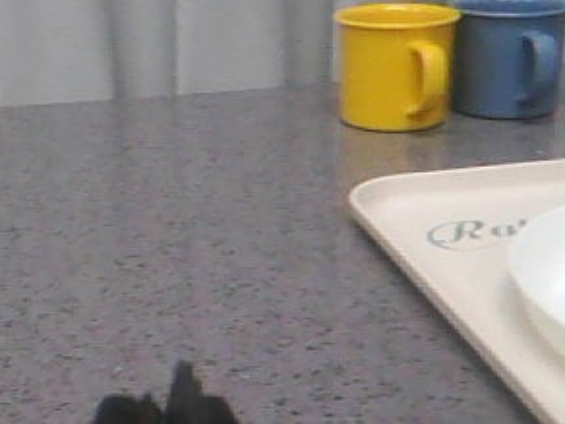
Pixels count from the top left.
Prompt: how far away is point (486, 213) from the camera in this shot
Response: ~18.4 inches

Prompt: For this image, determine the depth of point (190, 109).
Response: ~26.5 inches

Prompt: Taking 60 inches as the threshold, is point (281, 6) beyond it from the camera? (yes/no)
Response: No

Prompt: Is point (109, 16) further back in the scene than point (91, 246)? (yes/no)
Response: Yes

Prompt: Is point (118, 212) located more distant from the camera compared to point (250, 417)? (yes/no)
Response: Yes

